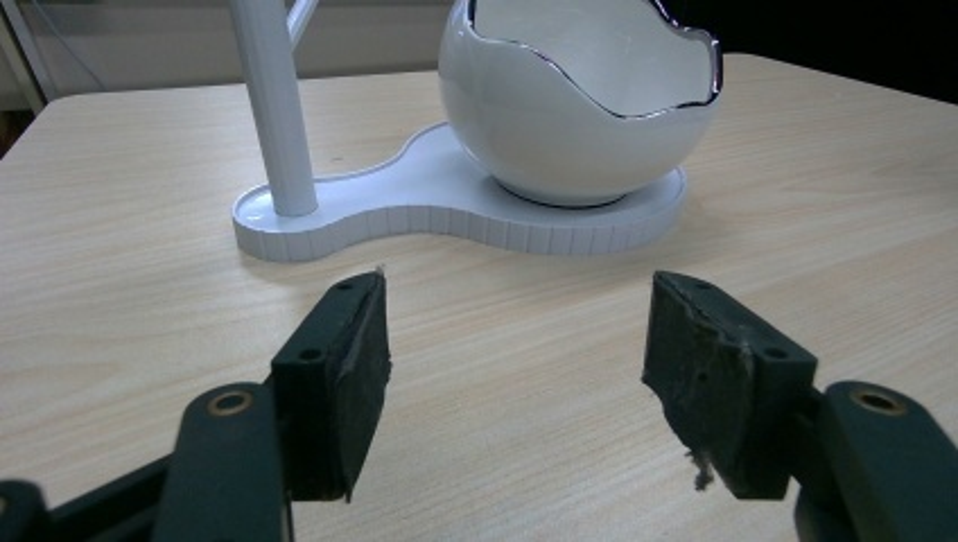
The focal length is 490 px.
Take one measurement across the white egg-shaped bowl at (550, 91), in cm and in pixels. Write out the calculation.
Actual size: about 12.0 cm
Edges: (443, 102), (715, 102)
Size in pixels = 715 - 443 = 272 px
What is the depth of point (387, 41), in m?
1.548
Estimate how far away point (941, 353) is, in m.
0.190
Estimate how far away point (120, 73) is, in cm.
130.0
